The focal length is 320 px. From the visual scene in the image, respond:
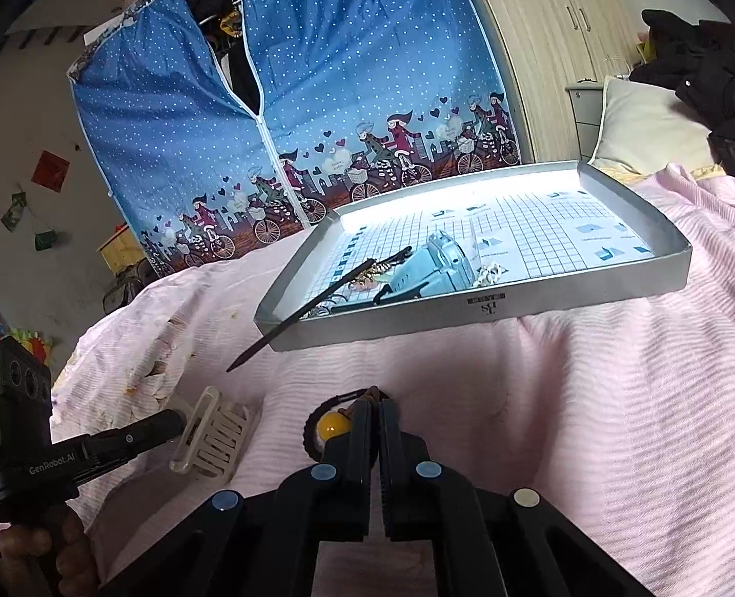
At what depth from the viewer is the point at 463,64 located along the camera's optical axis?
0.75 metres

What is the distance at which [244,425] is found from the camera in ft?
0.62

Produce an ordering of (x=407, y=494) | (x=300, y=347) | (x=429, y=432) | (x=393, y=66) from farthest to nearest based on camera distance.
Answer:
(x=393, y=66), (x=300, y=347), (x=429, y=432), (x=407, y=494)

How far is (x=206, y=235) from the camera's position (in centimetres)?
106.7

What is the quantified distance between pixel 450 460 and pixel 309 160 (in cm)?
96.8

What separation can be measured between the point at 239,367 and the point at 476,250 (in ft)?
0.78

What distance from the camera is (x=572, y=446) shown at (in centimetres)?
10.6

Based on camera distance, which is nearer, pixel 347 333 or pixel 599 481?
pixel 599 481

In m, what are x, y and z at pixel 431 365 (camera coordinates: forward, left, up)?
(0.186, -0.039, -0.041)

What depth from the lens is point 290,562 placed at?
44 millimetres

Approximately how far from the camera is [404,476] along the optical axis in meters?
0.07

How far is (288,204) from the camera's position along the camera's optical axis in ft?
3.30

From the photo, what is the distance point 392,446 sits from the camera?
87 mm

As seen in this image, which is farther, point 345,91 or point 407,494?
point 345,91

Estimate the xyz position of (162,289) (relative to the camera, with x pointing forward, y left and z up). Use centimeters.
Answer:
(52.5, 40.4, 2.6)

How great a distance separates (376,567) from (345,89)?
1027mm

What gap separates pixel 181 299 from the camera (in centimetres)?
47.3

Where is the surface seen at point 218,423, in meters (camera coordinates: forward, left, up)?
(0.165, 0.092, -0.074)

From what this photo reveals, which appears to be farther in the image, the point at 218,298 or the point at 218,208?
the point at 218,208

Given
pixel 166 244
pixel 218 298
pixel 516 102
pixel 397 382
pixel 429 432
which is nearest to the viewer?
pixel 429 432

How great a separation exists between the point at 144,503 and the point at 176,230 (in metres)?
1.16

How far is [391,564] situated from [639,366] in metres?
0.16

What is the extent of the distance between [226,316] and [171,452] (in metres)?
0.18
